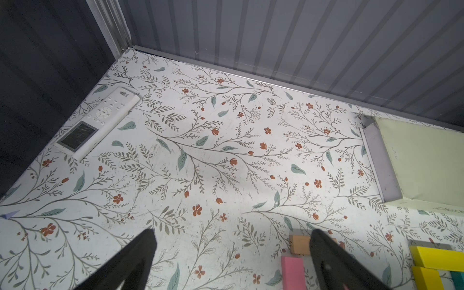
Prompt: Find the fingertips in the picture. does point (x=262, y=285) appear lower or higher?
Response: lower

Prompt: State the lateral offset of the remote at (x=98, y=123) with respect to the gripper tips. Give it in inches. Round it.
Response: 10 in to the left

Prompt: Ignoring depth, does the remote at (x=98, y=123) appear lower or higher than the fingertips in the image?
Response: higher

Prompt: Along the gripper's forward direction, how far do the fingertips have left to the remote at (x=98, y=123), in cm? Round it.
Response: approximately 22 cm

